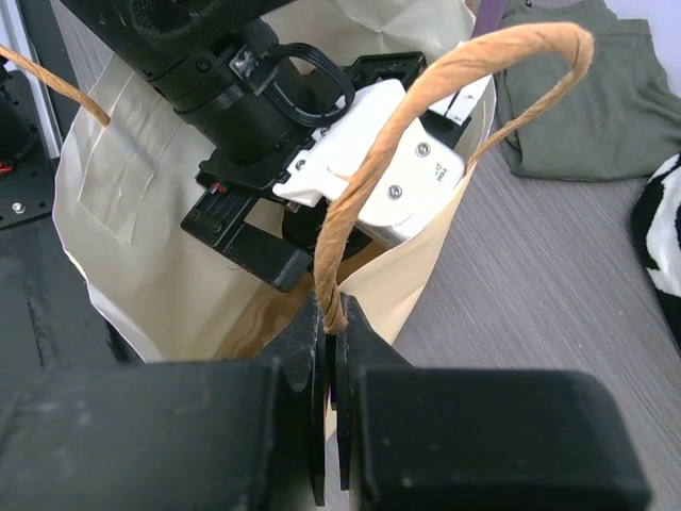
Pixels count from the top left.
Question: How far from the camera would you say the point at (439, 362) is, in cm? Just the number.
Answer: 40.3

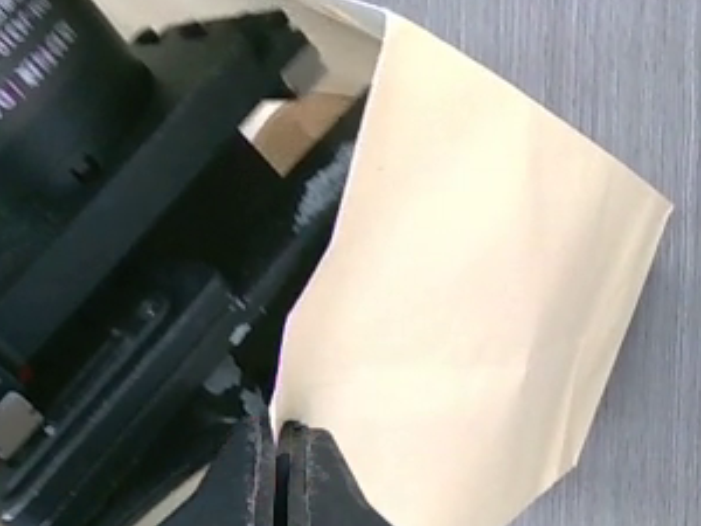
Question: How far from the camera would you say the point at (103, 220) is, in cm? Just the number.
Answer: 14.7

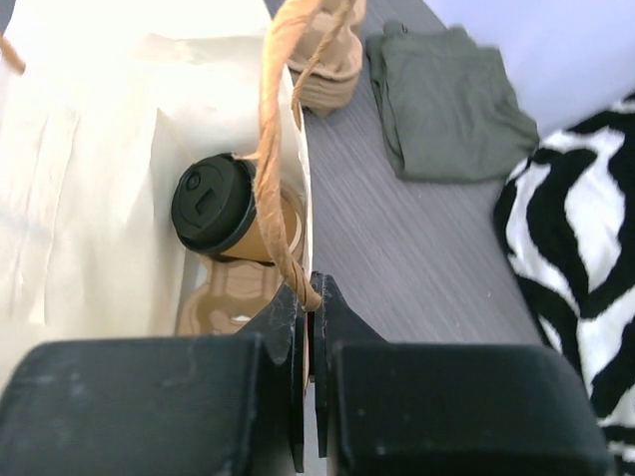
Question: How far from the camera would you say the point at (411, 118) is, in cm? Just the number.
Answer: 53.6

